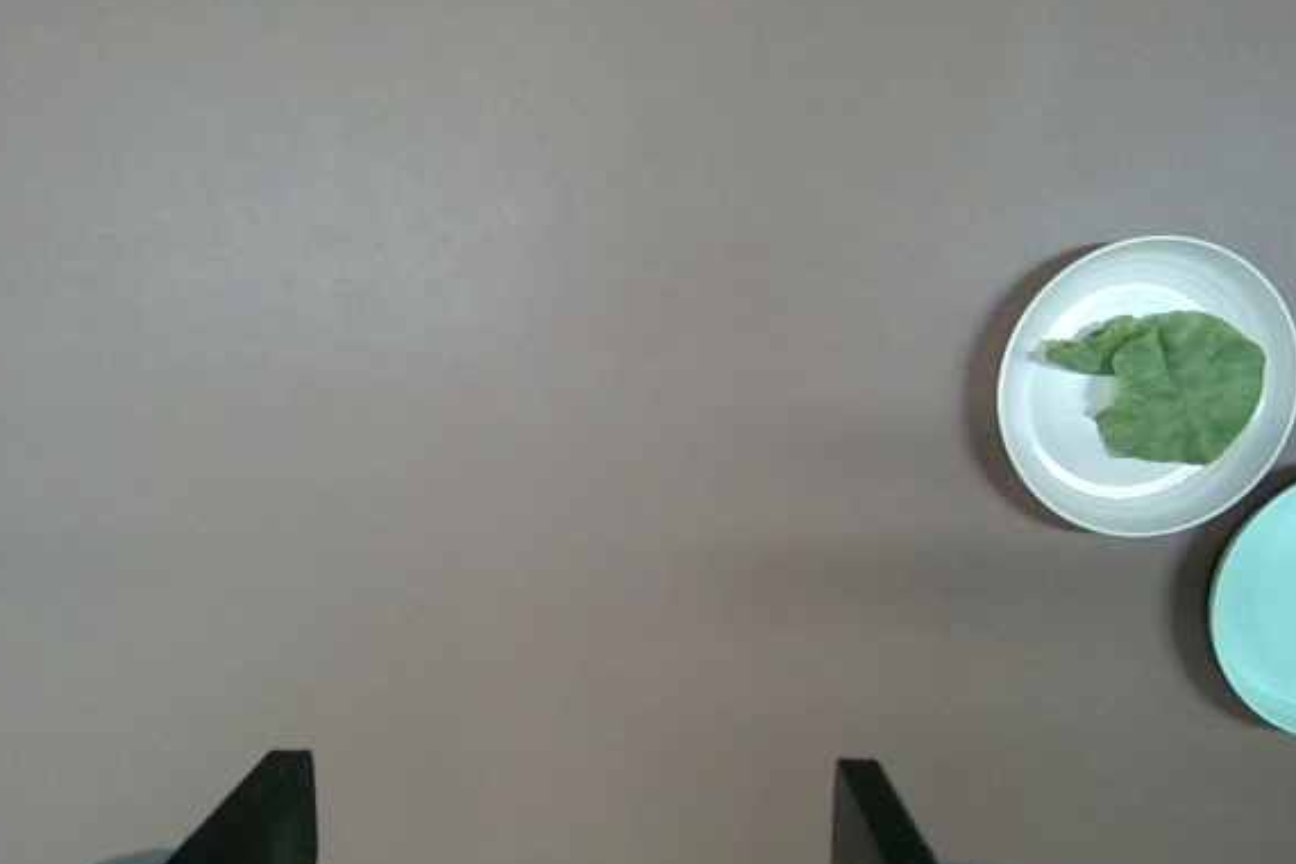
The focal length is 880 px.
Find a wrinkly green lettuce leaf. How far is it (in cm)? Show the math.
Position in the image: (1185, 368)
Endpoints: (1154, 316), (1154, 459)
Size in pixels = 459 − 316 = 143 px
Actual size ≈ 9.6 cm
Distance = focal length × actual size ÷ size in pixels = 880 × 9.6 ÷ 143 = 59.1 cm
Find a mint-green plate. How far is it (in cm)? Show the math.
Position in the image: (1283, 579)
Endpoints: (1280, 495), (1280, 726)
Size in pixels = 726 − 495 = 231 px
Actual size ≈ 16.6 cm
Distance = focal length × actual size ÷ size in pixels = 880 × 16.6 ÷ 231 = 63.2 cm
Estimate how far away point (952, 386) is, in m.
0.598
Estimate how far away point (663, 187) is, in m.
0.581
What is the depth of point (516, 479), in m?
0.614
